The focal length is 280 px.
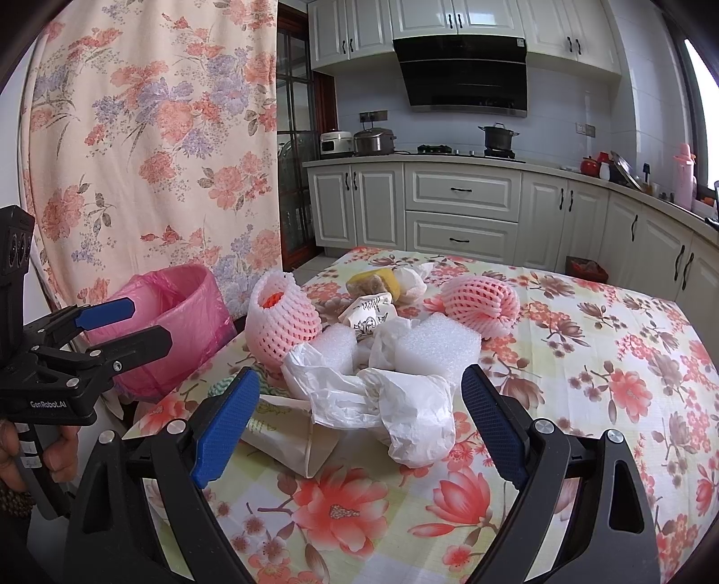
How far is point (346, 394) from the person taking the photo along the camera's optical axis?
0.19m

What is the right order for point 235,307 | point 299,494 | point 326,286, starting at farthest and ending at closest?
point 235,307
point 326,286
point 299,494

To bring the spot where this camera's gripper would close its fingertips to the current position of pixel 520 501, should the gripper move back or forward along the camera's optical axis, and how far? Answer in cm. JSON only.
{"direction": "back", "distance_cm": 8.6}

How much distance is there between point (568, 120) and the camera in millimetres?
1282

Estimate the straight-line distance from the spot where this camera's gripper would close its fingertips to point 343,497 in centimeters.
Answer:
12.7

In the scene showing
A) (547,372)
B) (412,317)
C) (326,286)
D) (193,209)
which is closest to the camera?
(547,372)

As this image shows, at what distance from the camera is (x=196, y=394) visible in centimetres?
27.3

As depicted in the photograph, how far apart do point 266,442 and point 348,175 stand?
6.123ft

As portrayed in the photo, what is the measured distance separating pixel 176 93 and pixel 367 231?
1.63 meters

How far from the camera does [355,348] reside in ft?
0.90

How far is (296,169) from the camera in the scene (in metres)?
2.12

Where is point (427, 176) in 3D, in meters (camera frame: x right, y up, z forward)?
(0.407, 0.742, 1.567)

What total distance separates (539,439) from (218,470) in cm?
10.0

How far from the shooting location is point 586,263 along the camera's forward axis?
1.20m

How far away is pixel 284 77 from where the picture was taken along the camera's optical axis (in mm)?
1687

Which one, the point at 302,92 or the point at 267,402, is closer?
the point at 267,402

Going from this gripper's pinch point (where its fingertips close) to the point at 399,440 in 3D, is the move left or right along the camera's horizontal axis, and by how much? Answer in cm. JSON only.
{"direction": "right", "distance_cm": 2.4}

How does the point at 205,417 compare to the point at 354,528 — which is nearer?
the point at 205,417

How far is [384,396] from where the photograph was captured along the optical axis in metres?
0.20

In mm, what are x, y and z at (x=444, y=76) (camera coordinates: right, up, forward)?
(580, 1542, 1419)

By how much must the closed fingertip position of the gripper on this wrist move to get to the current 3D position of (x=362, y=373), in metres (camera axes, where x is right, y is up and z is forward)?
(0.000, -0.024, 0.086)

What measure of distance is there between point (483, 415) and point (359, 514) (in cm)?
14.5

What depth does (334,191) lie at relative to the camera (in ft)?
6.25

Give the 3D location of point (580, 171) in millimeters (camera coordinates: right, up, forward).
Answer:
(1401, 804, 1219)

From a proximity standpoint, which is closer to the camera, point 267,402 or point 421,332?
point 267,402

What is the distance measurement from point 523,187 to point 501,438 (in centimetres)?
167.2

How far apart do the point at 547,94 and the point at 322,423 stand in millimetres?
2358
